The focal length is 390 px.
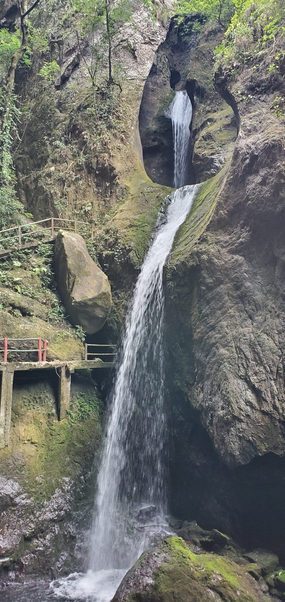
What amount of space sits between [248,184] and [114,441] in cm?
755

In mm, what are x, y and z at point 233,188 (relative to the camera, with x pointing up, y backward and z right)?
(2758, -9461, 2221)

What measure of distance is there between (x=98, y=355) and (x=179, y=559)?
276 inches

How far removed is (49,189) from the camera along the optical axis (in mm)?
15789

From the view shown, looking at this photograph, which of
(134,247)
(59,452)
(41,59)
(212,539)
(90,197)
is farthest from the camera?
(41,59)

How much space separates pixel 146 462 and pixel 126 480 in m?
0.69

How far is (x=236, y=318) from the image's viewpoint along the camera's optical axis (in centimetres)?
881

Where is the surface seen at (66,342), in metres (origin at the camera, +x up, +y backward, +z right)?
(-1.20, -11.30, -2.21)

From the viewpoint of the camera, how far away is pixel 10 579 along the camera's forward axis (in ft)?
25.5

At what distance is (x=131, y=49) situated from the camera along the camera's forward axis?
1884cm

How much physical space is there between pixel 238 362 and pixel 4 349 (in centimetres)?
543

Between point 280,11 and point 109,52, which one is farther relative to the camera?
point 109,52

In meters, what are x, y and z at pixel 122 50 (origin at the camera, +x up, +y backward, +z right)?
(12.23, -18.84, -0.96)

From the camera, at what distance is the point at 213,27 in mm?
19781

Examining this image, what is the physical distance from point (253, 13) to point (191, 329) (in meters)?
9.04

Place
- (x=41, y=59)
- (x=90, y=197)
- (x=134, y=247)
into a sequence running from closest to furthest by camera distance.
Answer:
(x=134, y=247) → (x=90, y=197) → (x=41, y=59)

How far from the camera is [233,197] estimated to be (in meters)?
9.38

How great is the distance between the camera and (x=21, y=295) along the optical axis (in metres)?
11.4

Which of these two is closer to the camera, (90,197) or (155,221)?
(155,221)

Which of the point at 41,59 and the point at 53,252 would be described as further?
the point at 41,59

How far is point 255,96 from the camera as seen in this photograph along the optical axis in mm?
10562

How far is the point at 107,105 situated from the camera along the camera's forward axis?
17031mm

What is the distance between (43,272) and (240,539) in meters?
9.07
